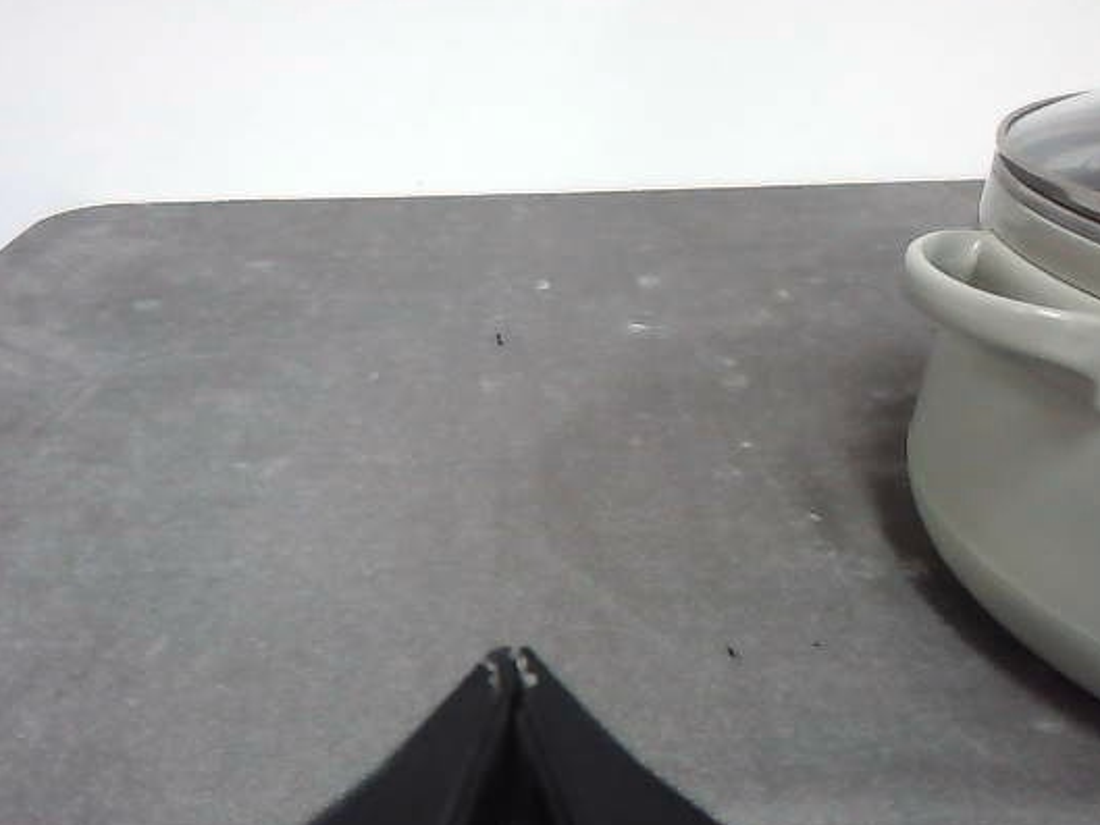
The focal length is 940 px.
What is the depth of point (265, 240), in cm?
66.7
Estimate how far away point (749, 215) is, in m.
0.692
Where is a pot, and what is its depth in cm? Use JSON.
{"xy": [1032, 445], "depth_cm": 25.5}
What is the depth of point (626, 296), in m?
0.566
